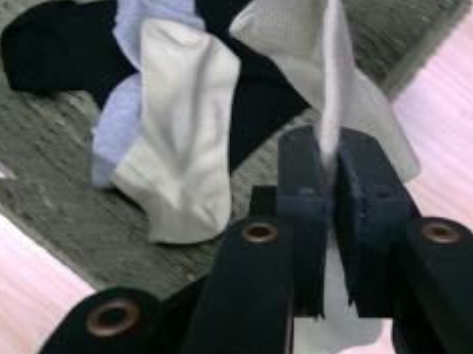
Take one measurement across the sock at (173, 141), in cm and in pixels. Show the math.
True size ≈ 16.4 cm
Opposite edges: (168, 242), (180, 23)
Size in pixels = √((180 - 168)² + (242 - 23)²) = 219 px
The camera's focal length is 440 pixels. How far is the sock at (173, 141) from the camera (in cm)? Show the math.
Distance from the camera = focal length · true size / size in pixels = 440 · 16.4 / 219 = 32.9 cm
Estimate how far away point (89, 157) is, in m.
0.350
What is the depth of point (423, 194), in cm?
35.4
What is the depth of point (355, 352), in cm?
34.5
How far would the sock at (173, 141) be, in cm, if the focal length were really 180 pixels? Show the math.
Distance from the camera = focal length · true size / size in pixels = 180 · 16.4 / 219 = 13.5 cm
